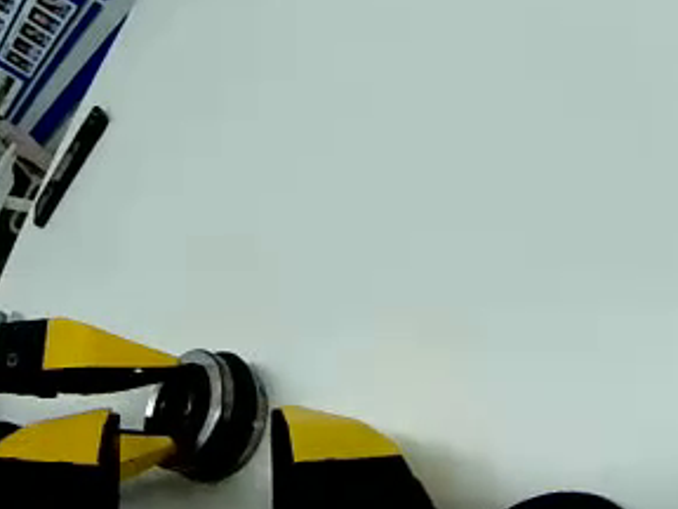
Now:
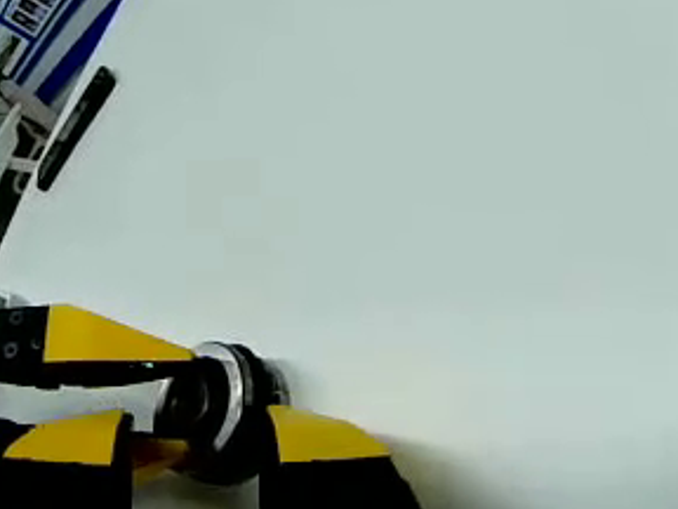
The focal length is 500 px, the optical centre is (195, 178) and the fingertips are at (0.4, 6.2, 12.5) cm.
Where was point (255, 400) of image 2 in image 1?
[235, 400]
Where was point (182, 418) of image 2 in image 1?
[169, 419]
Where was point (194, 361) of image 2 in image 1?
[180, 367]
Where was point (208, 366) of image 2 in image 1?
[193, 371]
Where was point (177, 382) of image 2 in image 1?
[166, 387]
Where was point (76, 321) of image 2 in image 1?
[73, 332]
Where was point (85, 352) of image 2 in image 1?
[81, 359]
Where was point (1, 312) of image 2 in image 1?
[3, 325]
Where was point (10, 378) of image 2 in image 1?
[11, 387]
